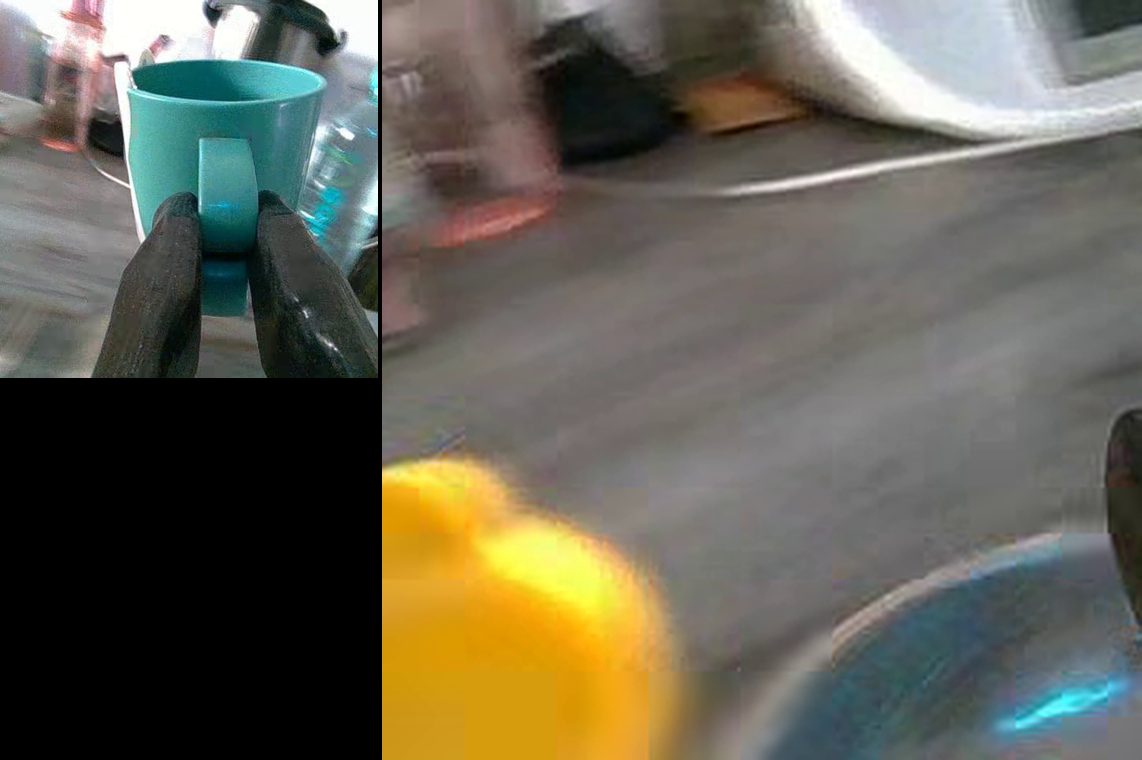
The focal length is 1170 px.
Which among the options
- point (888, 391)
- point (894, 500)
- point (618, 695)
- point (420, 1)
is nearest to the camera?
point (618, 695)

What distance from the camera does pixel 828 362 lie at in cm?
36.4

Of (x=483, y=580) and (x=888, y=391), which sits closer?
(x=483, y=580)

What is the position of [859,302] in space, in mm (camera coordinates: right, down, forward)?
(32, -26, 397)

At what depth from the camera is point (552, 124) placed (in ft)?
1.865

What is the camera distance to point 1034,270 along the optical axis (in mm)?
395

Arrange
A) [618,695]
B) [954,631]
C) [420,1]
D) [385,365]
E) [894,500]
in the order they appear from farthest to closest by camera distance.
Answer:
[420,1] > [385,365] > [894,500] > [954,631] > [618,695]

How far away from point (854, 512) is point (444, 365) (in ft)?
0.606

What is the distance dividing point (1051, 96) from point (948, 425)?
7.57 inches

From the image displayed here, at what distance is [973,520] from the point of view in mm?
280

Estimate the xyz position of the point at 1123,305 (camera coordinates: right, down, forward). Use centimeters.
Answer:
(10.9, -2.3, 36.5)

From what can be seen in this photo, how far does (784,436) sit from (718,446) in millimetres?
19

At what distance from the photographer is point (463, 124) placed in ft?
1.697

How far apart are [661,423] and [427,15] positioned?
0.825ft

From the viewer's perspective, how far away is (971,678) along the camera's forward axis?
0.215 m

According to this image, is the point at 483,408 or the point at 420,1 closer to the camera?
the point at 483,408

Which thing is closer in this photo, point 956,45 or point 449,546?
point 449,546

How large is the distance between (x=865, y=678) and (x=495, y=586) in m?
0.069

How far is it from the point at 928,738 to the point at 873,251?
0.820ft

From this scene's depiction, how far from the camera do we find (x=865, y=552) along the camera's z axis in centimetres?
27.6

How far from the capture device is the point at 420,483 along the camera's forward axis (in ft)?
0.757

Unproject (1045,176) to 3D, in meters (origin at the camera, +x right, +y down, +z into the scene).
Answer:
(0.111, -0.080, 0.468)

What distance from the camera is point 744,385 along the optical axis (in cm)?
36.0
